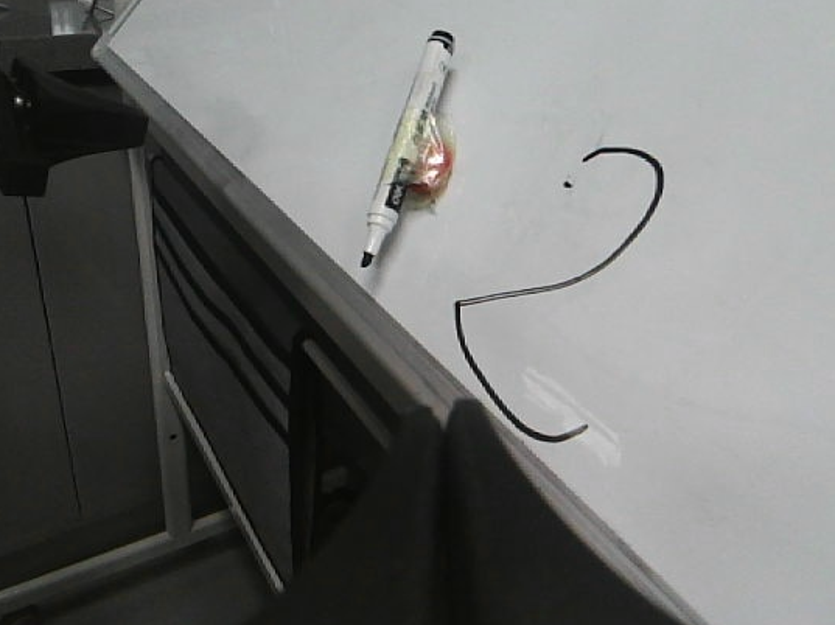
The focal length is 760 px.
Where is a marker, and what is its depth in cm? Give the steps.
Pixel: (428, 84)
Edge pixels: (367, 265), (445, 32)
Apparent span = sqrt((445 - 367)^2 + (265 - 32)^2) = 246 px
Actual span: about 13.2 cm
Distance from the camera = focal length * actual span / apparent span = 760 * 13.2 / 246 = 40.8 cm
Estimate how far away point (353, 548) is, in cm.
7.5
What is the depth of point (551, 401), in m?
0.294
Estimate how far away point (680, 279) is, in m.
0.286
